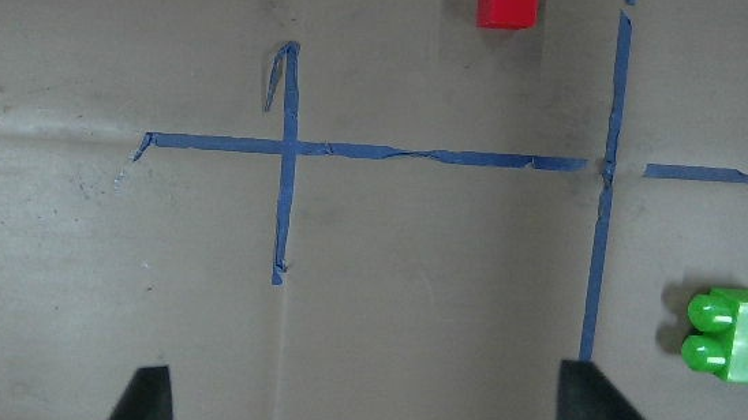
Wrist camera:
From the fingertips, the distance to the green block at x=715, y=351 comes to 424 millimeters.
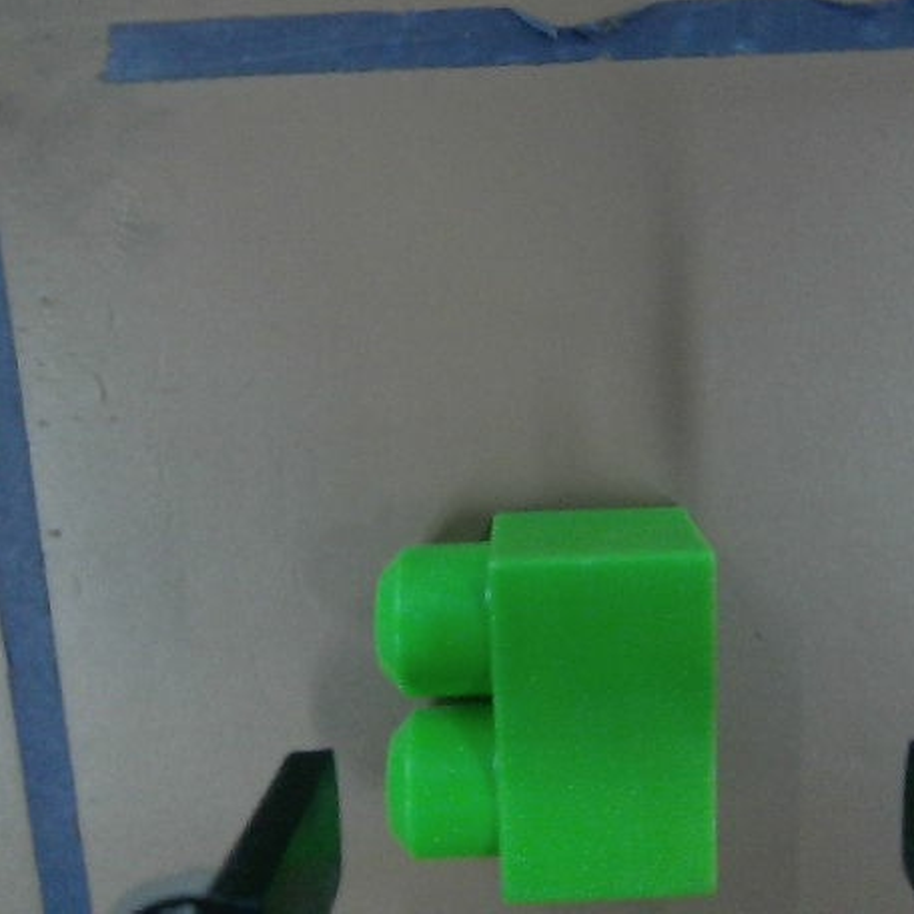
From the fingertips, the distance to the green block at x=576, y=774 comes to 8 millimeters.
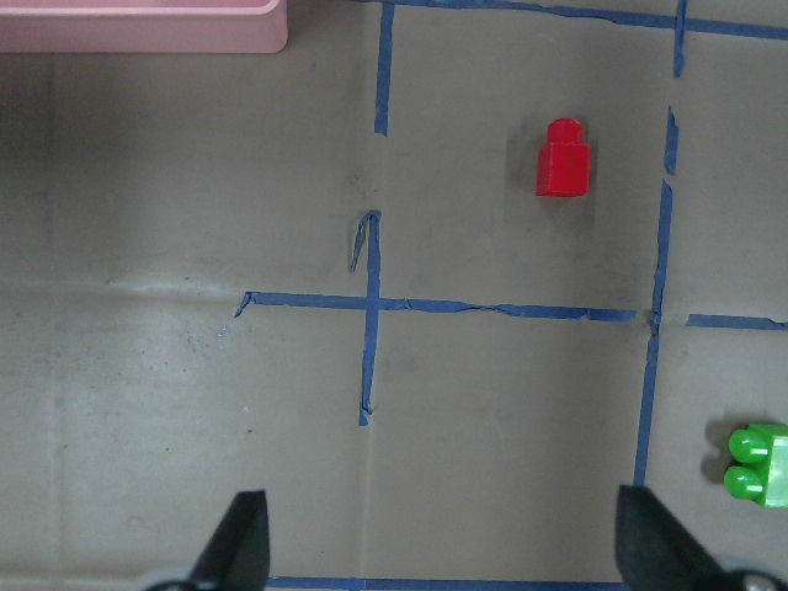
From the fingertips, the distance to the green block at x=756, y=479 comes to 432 millimeters.
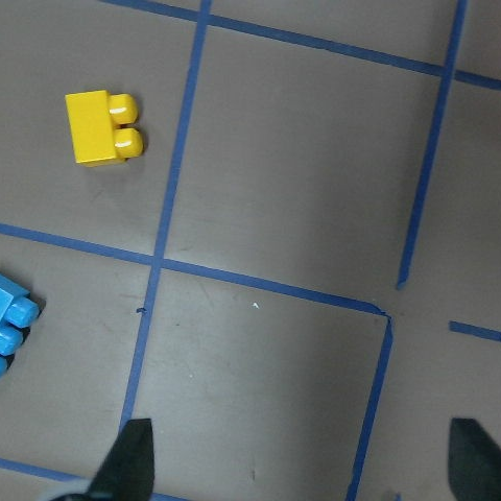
From the fingertips, the distance to the yellow block at x=98, y=114 comes to 373 millimeters.
